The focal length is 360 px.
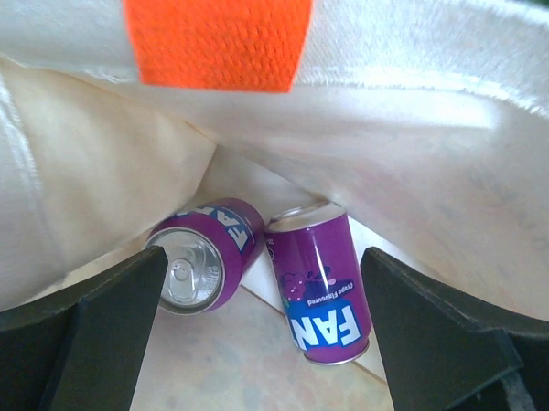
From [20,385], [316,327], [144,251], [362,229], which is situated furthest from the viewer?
[362,229]

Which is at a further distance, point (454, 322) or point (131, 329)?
point (131, 329)

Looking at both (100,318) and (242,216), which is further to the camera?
(242,216)

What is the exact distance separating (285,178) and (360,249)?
0.09 metres

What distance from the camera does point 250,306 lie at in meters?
0.33

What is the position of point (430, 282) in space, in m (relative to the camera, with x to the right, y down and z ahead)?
(0.045, 0.022, 0.102)

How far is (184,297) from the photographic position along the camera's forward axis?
209 mm

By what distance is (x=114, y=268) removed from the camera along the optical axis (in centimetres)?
11.5

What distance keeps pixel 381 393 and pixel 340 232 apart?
170mm

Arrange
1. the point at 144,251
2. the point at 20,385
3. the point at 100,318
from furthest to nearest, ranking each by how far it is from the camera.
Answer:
the point at 144,251
the point at 100,318
the point at 20,385

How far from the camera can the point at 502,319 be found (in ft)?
0.25

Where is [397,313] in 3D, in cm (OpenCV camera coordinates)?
(3.8, 3.4, 11.0)

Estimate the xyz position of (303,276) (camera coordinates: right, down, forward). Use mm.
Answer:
(20, 50, 252)

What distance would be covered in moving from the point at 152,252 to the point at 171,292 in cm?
8.5

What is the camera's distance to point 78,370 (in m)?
0.08

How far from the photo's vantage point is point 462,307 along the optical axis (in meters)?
0.08

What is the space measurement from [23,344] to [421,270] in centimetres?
28.3

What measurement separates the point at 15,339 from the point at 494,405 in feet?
0.29

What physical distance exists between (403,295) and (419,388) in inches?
0.98

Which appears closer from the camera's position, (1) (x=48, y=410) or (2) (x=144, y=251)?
(1) (x=48, y=410)

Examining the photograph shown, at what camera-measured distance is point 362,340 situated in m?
0.26

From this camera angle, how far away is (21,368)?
0.206ft

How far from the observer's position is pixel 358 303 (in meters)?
0.26
